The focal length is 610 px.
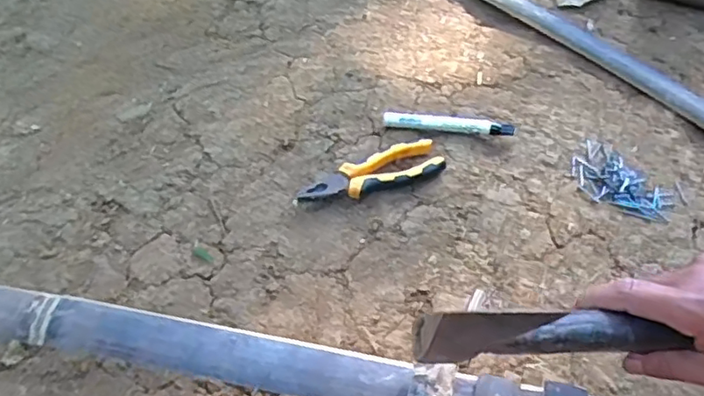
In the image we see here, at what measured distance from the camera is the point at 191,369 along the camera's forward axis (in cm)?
50.1

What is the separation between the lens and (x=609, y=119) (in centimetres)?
70.2

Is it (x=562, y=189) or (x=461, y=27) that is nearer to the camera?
(x=562, y=189)

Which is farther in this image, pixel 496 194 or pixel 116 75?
pixel 116 75

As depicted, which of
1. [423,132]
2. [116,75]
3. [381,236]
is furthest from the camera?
[116,75]

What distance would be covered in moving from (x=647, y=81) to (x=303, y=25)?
0.435 m

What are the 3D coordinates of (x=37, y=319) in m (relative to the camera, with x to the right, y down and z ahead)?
(-0.270, 0.104, 0.524)

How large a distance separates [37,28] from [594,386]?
31.44 inches

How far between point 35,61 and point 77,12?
0.334 ft

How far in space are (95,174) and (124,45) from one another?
216mm

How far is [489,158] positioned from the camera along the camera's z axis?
2.177 ft

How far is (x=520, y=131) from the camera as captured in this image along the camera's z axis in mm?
681

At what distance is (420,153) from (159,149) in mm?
294

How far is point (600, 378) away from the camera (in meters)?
0.521

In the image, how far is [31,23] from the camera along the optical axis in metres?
0.829

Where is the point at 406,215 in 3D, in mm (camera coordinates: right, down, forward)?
(56, 17, 625)

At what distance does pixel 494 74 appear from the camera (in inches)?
29.44

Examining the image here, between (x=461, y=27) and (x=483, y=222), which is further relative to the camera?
(x=461, y=27)

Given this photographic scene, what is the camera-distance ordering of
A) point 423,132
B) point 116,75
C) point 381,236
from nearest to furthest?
1. point 381,236
2. point 423,132
3. point 116,75

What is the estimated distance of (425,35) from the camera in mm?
805

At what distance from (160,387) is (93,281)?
0.131 meters

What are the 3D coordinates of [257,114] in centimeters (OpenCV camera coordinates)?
(-11.0, -9.8, 71.6)

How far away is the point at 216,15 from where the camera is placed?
82.9cm
